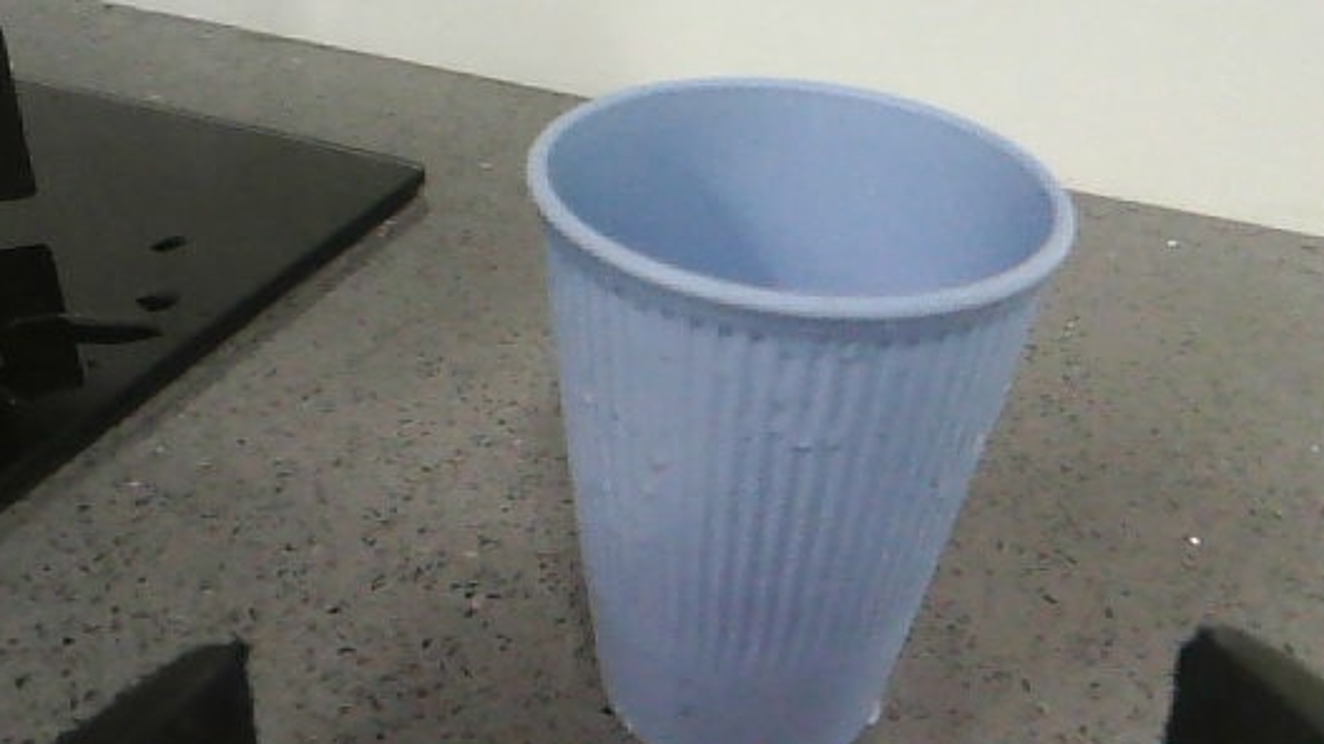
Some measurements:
> How much jaw opening does the pale blue ribbed cup near (800,267) require (cm)? Answer in a sentence.
A grasp on the pale blue ribbed cup near (800,267) requires a jaw opening of about 6.9 centimeters.
> The length of the pale blue ribbed cup near (800,267) is what (cm)? Answer in a sentence.
The span of the pale blue ribbed cup near (800,267) along its longest direction is 11.7 centimeters.
> How much distance separates the camera from the pale blue ribbed cup near (800,267) (cm)? Answer in a sentence.
Looking through the camera, the pale blue ribbed cup near (800,267) is about 22.3 centimeters away.
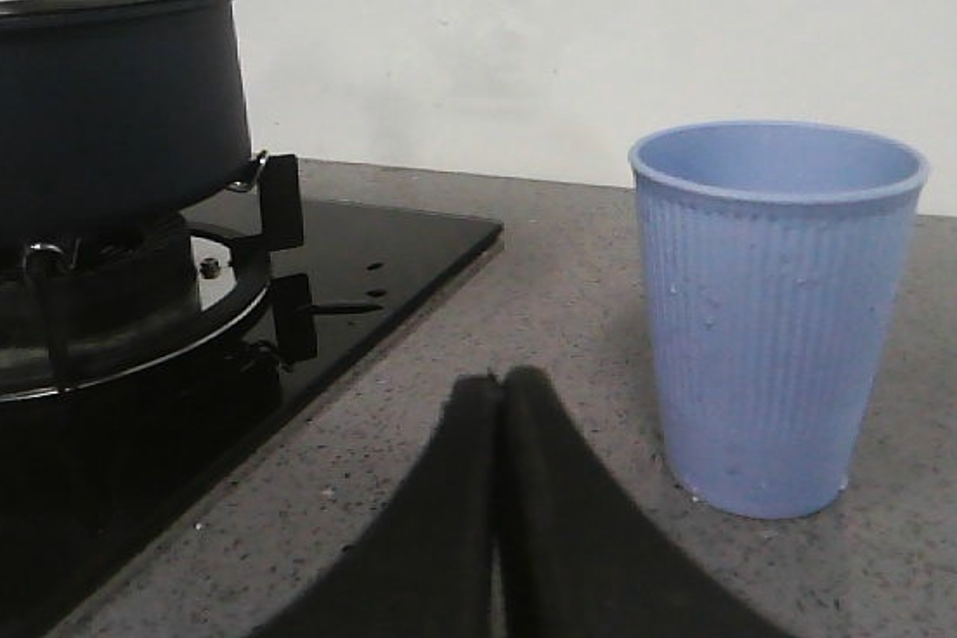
> How much jaw opening does the ribbed pale blue cup near (775,222) require (cm)? Answer in a sentence.
A grasp on the ribbed pale blue cup near (775,222) requires a jaw opening of about 6.4 centimeters.
> The length of the ribbed pale blue cup near (775,222) is what (cm)? Answer in a sentence.
The span of the ribbed pale blue cup near (775,222) along its longest direction is 12.3 centimeters.
> How much distance separates the camera from the pot near (97,110) (cm)? Answer in a sentence.
Looking through the camera, the pot near (97,110) is about 31.2 centimeters away.
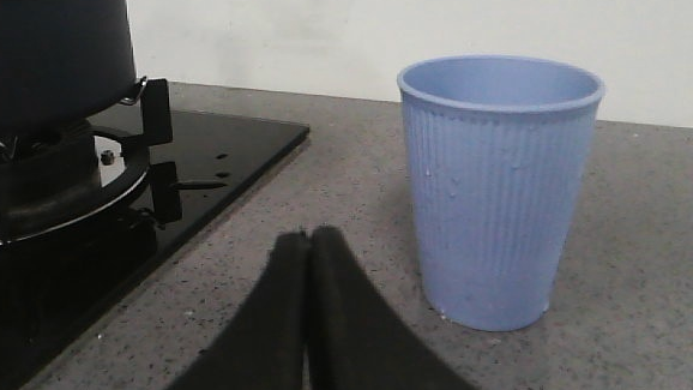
> How much distance separates the camera from the pot near (28,39) (cm)? Answer in a sentence.
Looking through the camera, the pot near (28,39) is about 30.9 centimeters away.
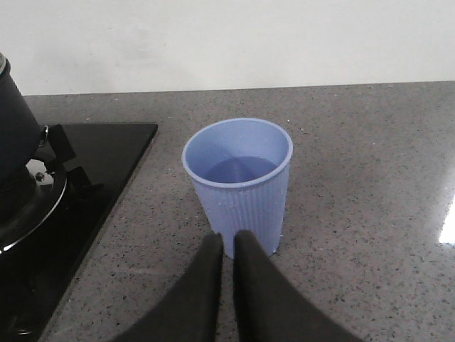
> How much distance separates the camera from the pale blue ribbed cup near (236,160) (cm)? Answer in a sentence.
Looking through the camera, the pale blue ribbed cup near (236,160) is about 30.6 centimeters away.
